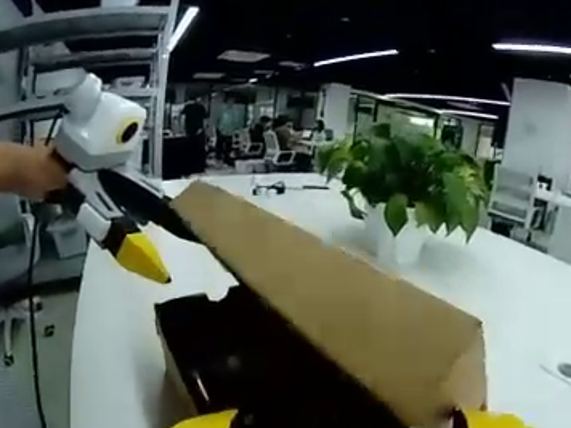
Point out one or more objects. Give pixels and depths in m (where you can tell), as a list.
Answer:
- potted green plant [409,177]: 0.619 m
- lid [345,305]

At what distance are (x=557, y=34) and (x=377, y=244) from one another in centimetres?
393.5

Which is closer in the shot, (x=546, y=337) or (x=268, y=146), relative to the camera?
(x=546, y=337)

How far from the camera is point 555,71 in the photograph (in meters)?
3.63

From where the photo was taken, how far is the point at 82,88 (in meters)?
0.24

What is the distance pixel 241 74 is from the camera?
21.245 feet

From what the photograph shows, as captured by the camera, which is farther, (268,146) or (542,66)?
(268,146)

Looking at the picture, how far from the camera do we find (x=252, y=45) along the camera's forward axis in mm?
5682

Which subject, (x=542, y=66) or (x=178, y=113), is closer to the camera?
(x=542, y=66)

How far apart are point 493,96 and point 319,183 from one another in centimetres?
515.1

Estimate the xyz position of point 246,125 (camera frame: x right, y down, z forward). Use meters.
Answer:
(-0.827, -1.787, 6.686)

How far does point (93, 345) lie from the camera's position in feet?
1.27

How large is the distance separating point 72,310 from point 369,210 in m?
1.93

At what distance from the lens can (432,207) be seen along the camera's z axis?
60.9cm

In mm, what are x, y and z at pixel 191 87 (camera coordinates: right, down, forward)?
(-1993, -2633, 6491)

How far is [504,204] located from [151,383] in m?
3.35

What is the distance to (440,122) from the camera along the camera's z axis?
5.52m

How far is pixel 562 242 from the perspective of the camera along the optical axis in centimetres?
225.8
